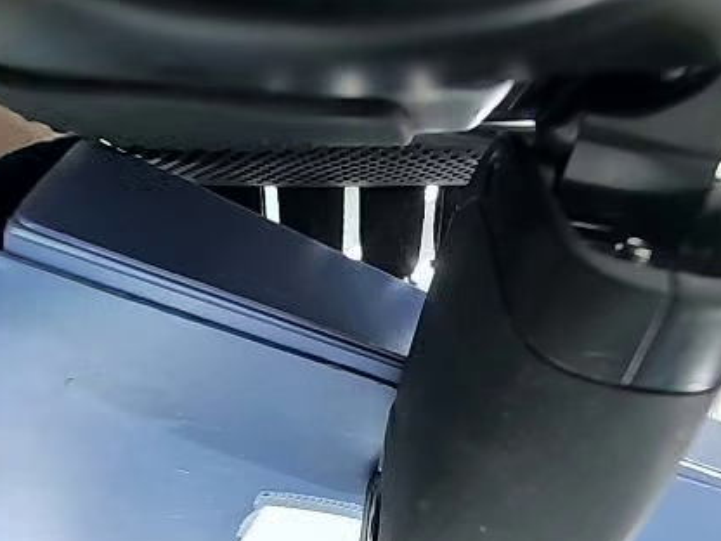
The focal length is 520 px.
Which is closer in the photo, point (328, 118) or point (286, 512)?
point (328, 118)

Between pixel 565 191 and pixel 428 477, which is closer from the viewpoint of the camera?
pixel 565 191

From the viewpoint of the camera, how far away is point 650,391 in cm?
6.2

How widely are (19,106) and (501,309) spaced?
6.2 centimetres

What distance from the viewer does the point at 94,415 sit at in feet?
0.344

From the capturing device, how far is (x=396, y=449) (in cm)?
8.7

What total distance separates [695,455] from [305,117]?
0.406 feet

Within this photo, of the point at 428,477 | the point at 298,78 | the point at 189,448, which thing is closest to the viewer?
the point at 298,78

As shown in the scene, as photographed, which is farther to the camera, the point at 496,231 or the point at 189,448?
the point at 189,448

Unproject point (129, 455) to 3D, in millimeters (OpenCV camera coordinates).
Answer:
(-50, 40, 114)

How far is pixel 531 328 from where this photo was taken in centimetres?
6.3

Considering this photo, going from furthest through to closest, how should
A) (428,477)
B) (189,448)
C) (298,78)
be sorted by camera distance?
(189,448) → (428,477) → (298,78)

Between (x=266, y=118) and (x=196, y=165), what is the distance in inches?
1.07

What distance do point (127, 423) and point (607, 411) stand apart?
0.089 m

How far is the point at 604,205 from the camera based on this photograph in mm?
61

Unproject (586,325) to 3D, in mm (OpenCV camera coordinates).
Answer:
(26, 6, 60)

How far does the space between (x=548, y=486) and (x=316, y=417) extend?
0.043 meters

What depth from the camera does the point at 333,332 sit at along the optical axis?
8.7cm

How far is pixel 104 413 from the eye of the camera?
0.342ft

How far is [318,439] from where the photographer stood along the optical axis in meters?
0.104

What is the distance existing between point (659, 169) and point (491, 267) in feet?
0.068

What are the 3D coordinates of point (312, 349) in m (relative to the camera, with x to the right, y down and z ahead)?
(-0.008, 0.013, 0.087)

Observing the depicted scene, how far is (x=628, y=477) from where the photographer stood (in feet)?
0.226
